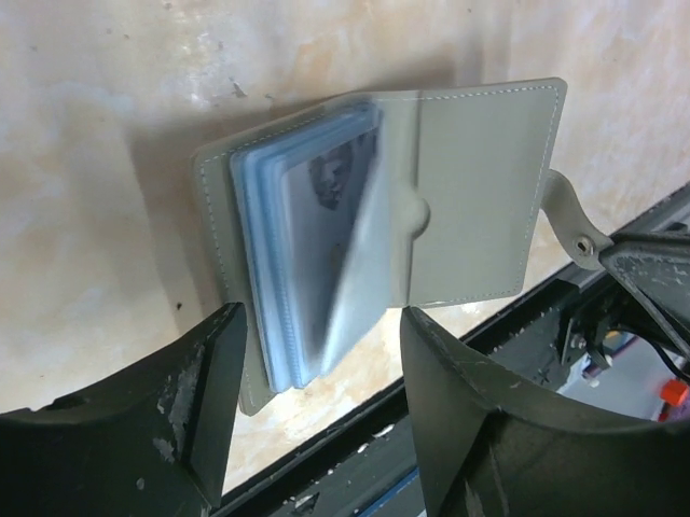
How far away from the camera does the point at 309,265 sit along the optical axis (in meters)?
0.156

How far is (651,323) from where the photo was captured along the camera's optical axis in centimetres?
41.0

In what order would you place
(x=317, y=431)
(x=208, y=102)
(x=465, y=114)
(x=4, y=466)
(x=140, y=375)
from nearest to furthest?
1. (x=4, y=466)
2. (x=140, y=375)
3. (x=208, y=102)
4. (x=465, y=114)
5. (x=317, y=431)

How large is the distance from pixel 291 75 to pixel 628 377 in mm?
599

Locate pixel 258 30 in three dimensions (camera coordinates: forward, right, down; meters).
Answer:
(0.144, -0.027, -0.071)

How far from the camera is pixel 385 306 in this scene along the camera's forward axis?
21.0cm

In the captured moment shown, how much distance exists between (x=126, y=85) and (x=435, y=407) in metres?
0.116

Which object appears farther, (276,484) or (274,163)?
(276,484)

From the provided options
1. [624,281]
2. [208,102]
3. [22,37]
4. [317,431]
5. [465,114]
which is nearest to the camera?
[22,37]

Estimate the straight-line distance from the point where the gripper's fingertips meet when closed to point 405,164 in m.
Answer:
0.072

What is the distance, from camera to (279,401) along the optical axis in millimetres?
218

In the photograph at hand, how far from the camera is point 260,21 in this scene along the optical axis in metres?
0.143

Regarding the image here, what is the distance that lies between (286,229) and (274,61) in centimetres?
5.7

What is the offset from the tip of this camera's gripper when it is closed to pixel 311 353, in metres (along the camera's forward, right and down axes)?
(0.021, -0.004, 0.015)

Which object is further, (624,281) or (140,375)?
(624,281)

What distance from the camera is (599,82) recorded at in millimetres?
282

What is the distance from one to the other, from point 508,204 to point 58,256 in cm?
16.8

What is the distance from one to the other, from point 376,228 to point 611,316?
0.322m

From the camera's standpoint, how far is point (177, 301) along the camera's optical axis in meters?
0.163

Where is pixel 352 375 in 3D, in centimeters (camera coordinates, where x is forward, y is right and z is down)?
(24.5, 0.3, 6.1)

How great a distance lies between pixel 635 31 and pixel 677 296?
177 mm

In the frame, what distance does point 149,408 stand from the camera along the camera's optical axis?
0.069 m

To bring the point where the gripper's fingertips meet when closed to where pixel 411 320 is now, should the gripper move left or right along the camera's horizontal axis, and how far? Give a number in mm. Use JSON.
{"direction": "right", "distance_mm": 27}

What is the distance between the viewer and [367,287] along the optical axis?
0.190 meters

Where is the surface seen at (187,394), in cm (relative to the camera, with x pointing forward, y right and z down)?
(8.4, -2.9, 2.5)

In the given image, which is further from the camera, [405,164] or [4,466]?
[405,164]

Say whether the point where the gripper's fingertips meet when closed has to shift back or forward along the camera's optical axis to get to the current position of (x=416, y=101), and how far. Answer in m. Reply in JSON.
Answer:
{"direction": "forward", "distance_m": 0.025}
